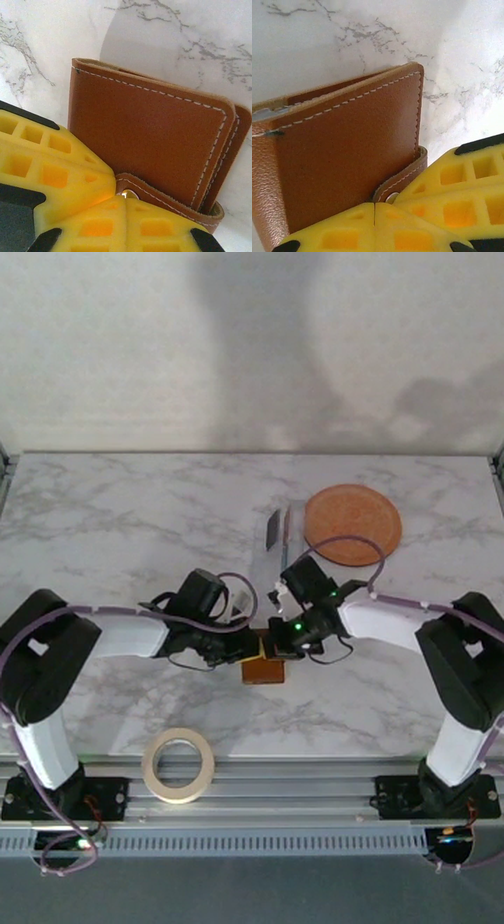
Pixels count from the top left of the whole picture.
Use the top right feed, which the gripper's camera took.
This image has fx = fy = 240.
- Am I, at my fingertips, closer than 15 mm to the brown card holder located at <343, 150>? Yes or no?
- no
